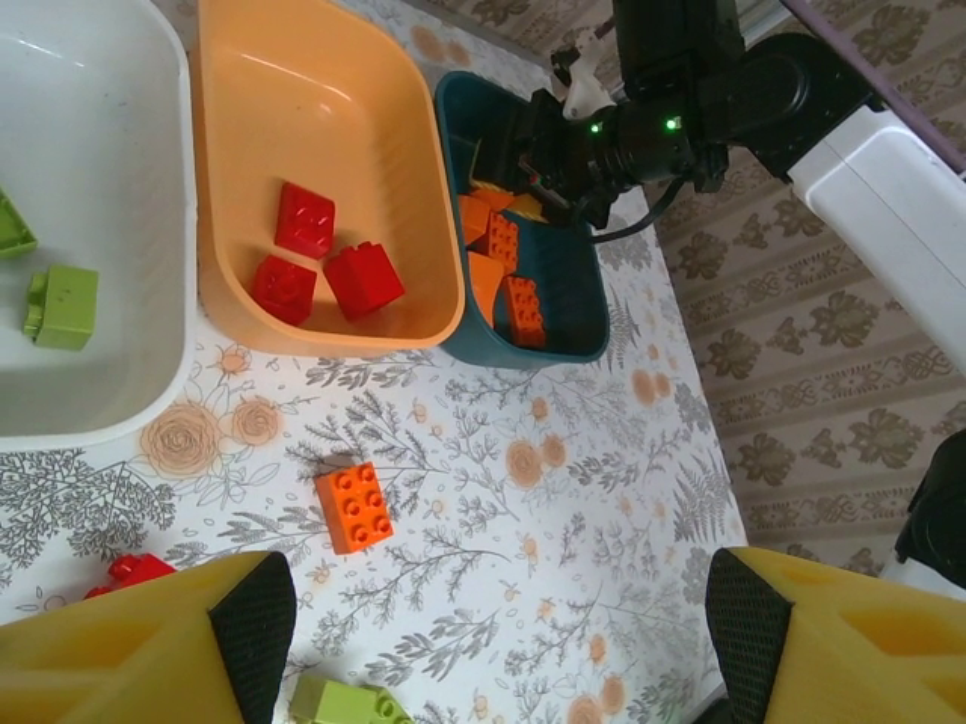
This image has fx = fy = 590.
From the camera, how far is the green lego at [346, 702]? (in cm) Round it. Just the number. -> 30
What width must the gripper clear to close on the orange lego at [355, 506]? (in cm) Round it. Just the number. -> 4
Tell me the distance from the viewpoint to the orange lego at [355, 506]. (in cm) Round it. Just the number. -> 35
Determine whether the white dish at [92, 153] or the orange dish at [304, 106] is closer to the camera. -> white dish
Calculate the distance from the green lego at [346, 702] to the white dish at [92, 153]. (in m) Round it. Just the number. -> 0.33
